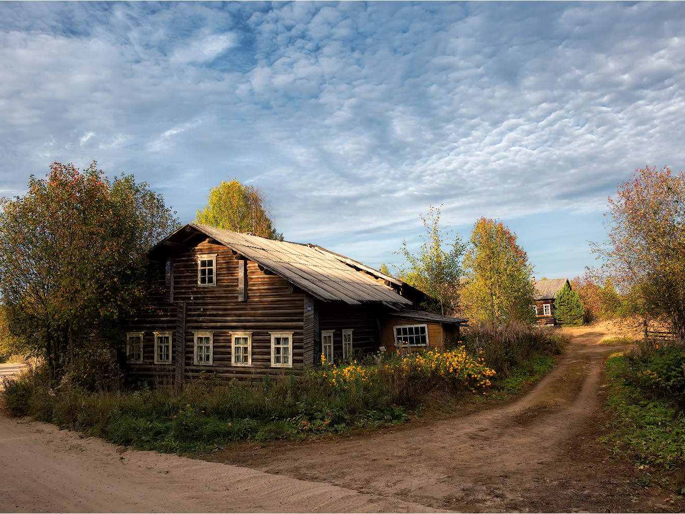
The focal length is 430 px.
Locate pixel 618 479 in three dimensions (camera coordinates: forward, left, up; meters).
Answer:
(7.53, -4.96, -4.00)

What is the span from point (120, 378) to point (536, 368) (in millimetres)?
19982

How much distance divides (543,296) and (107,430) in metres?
48.3

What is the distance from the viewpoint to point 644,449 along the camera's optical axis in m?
8.70

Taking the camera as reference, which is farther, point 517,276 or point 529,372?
point 517,276

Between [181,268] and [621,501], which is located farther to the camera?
[181,268]

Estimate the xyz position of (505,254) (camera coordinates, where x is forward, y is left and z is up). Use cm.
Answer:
(3105, -1196, 20)

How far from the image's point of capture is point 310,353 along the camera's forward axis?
16570 millimetres

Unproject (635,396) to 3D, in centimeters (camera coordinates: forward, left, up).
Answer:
(1316, -921, -440)

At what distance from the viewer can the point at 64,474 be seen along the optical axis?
9769 millimetres

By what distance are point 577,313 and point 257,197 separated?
36169 mm

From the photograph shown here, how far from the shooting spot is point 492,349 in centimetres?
1949

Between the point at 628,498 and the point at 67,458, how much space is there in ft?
40.6

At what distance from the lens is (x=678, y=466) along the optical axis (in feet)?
24.2

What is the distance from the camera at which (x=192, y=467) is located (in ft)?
31.7

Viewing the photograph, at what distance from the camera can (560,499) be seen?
6.79 m

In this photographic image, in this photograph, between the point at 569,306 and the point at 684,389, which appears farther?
the point at 569,306

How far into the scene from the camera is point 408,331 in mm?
21361

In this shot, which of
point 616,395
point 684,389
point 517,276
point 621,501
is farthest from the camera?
point 517,276

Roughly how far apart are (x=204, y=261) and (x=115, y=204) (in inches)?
218

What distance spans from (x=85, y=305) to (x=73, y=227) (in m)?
3.36

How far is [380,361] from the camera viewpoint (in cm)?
1618

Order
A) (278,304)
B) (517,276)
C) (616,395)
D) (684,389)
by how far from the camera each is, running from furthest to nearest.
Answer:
(517,276) > (278,304) > (616,395) > (684,389)
